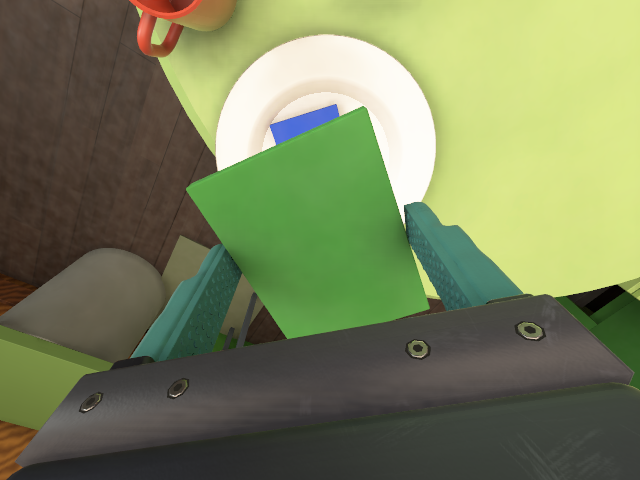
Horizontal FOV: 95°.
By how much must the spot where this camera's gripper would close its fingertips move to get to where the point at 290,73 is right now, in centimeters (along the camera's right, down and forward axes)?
(-3.2, -18.7, 17.4)

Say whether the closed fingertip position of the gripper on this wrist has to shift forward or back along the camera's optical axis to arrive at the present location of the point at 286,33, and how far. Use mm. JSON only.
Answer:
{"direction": "forward", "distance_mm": 171}

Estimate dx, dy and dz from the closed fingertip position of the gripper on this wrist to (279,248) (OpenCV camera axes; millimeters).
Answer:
(-19, 4, -7)

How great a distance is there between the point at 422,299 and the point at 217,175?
124 mm

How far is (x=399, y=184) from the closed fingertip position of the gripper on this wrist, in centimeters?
27.2

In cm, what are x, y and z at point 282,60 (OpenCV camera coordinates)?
(-4.1, -19.7, 31.9)

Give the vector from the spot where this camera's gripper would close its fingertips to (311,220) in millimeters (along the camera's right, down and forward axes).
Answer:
(-3, -9, -14)

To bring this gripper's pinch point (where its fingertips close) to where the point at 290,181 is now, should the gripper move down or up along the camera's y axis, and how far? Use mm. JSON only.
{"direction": "up", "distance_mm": 26}

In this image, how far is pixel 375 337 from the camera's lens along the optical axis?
6.1cm

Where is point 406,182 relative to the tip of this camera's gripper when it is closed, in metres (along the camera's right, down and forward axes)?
(0.117, -0.077, 0.236)

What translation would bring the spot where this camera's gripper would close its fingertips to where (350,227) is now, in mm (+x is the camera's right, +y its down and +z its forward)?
(16, -6, -12)

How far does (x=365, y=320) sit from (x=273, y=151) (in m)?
0.107

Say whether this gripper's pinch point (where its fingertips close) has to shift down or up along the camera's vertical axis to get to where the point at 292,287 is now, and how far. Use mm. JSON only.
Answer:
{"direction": "down", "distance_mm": 26}

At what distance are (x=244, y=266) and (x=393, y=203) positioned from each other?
8.1 centimetres

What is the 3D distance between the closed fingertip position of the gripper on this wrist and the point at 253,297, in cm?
133.5

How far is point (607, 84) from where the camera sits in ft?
1.148

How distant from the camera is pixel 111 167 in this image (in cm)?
115.8

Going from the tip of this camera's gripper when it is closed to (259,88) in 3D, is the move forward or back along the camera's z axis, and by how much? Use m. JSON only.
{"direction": "forward", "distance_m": 0.181}

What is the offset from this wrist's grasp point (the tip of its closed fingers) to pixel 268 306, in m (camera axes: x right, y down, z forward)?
(-0.028, 0.037, 0.011)

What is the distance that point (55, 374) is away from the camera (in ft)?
2.995
